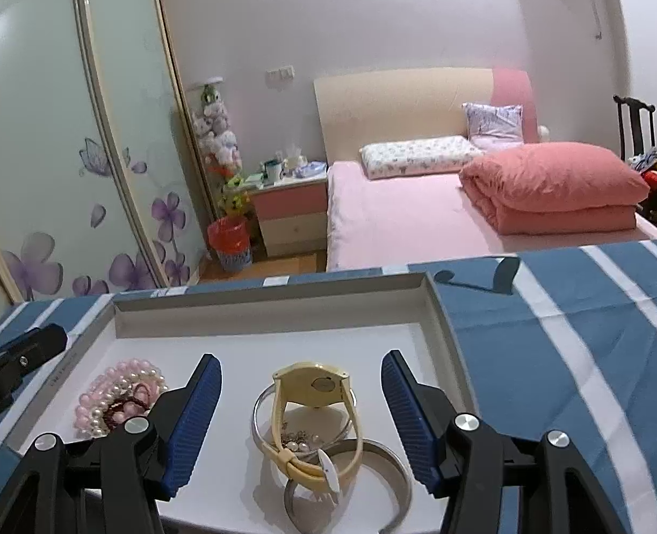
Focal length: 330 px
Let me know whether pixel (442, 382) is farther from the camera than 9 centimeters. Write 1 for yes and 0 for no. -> 1
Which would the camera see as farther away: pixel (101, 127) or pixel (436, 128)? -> pixel (436, 128)
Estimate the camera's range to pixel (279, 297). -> approximately 29.2 centimeters
